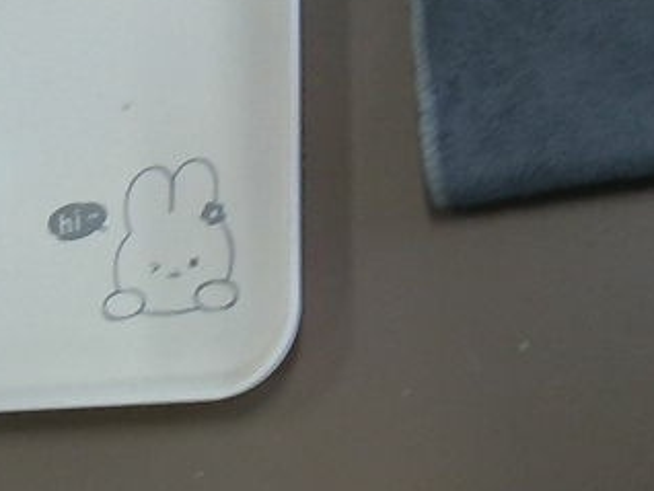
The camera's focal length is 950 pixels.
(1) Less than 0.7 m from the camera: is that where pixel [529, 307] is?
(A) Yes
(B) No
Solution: (A) Yes
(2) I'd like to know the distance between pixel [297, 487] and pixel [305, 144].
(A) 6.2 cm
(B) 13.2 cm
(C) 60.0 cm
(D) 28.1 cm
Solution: (B) 13.2 cm
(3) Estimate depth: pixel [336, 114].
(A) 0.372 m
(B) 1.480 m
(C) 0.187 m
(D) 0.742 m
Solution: (A) 0.372 m
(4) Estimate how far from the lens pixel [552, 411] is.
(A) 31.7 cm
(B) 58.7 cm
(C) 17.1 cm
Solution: (A) 31.7 cm
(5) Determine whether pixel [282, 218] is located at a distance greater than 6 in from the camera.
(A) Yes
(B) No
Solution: (A) Yes
